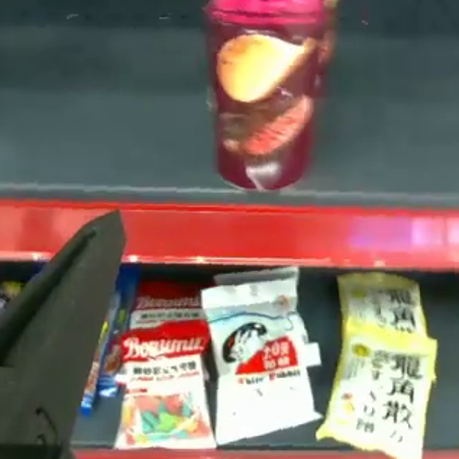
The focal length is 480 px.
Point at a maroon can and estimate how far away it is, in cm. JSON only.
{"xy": [267, 18], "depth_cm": 23.6}
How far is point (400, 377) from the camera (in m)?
0.669
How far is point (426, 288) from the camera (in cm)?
81.1
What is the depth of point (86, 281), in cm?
10.2
